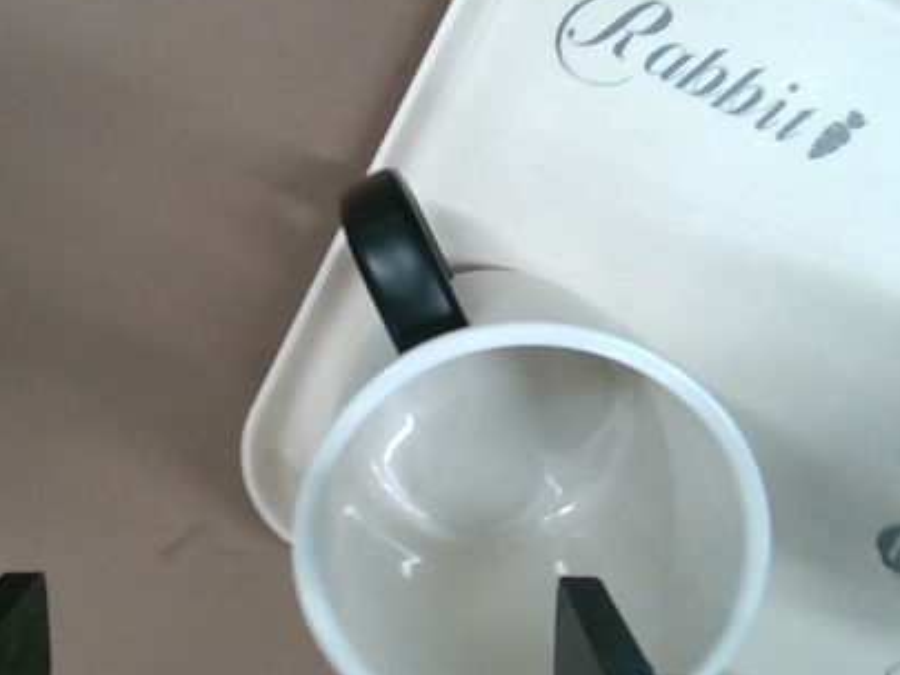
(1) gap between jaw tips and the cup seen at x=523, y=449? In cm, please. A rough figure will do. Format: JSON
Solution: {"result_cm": 11}
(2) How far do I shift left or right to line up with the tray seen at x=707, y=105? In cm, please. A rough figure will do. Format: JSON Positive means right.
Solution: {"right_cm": 11}
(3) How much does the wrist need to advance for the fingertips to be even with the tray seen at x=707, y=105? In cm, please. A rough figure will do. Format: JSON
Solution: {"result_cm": 8}
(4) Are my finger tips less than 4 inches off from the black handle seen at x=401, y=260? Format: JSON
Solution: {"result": true}
